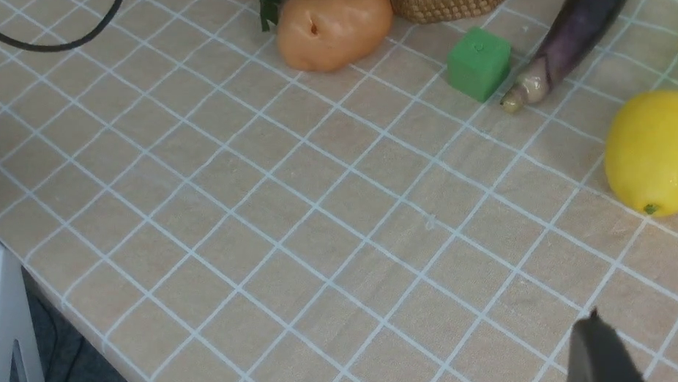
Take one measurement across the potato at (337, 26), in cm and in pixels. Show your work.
True span ≈ 8.7 cm
Edge pixels: (278, 23), (389, 29)
Span in the image = sqrt((389 - 278)^2 + (29 - 23)^2) = 111 px
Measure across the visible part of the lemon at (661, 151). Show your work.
True span ≈ 7.9 cm
Edge pixels: (661, 90), (661, 216)
Span in the image = 216 - 90 = 126 px
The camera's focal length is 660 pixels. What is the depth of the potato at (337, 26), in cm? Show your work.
Distance from the camera = focal length * true span / span in the image = 660 * 8.7 / 111 = 51.7 cm
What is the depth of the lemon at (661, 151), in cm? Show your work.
Distance from the camera = focal length * true span / span in the image = 660 * 7.9 / 126 = 41.4 cm
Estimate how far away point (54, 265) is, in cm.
48.3
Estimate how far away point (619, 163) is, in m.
0.417
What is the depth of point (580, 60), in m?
0.508
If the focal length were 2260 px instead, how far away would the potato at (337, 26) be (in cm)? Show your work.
Distance from the camera = focal length * true span / span in the image = 2260 * 8.7 / 111 = 177.1 cm
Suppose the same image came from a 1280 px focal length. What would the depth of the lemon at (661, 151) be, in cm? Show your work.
Distance from the camera = focal length * true span / span in the image = 1280 * 7.9 / 126 = 80.3 cm
